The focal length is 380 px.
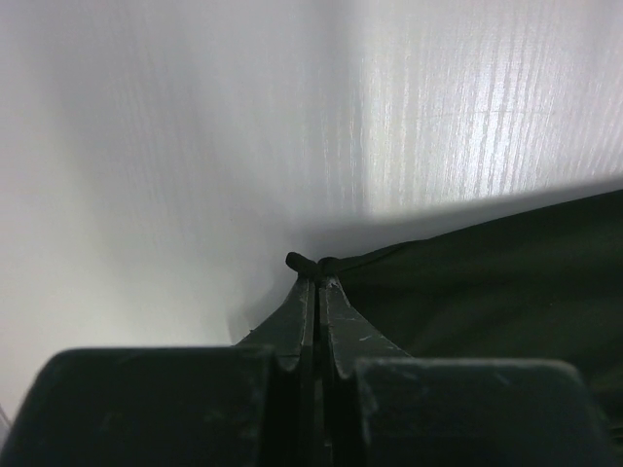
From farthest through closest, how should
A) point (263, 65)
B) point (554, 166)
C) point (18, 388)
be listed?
point (18, 388) > point (554, 166) > point (263, 65)

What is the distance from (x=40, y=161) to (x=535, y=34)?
0.584ft

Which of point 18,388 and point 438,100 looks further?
point 18,388

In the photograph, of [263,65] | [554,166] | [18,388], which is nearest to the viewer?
[263,65]

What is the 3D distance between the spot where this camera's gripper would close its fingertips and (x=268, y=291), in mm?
30

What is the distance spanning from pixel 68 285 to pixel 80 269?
11 mm

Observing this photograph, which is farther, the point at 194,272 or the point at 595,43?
the point at 194,272

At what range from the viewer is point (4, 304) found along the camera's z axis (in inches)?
6.54

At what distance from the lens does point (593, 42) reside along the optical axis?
0.412 feet

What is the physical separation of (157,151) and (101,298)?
0.075 meters

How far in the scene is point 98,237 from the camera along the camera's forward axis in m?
0.153

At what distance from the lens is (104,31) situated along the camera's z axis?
119mm

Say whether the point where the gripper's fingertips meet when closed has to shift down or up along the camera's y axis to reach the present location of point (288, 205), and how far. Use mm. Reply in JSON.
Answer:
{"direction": "up", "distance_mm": 30}

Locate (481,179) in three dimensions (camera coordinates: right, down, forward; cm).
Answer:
(6.4, -2.1, 14.7)

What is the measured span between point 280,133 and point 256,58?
0.026 m

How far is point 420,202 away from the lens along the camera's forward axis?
0.151 metres

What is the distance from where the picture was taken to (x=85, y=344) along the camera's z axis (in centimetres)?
17.9

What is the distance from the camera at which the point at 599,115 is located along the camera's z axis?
0.449ft

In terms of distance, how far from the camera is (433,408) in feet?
0.101

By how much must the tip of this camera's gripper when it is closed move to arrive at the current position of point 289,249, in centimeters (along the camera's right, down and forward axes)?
(-1.2, -1.3, 1.0)

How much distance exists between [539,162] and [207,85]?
0.126m

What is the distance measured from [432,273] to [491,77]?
0.076 m

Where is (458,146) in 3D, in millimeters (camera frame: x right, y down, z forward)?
(53, -33, 141)

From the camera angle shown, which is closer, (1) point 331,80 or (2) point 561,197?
(1) point 331,80

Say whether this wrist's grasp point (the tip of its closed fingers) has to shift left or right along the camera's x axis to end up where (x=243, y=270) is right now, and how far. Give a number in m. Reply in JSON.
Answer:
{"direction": "left", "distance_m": 0.032}

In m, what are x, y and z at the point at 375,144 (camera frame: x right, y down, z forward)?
(0.021, -0.033, 0.139)

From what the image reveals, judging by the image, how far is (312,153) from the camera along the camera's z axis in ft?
0.459
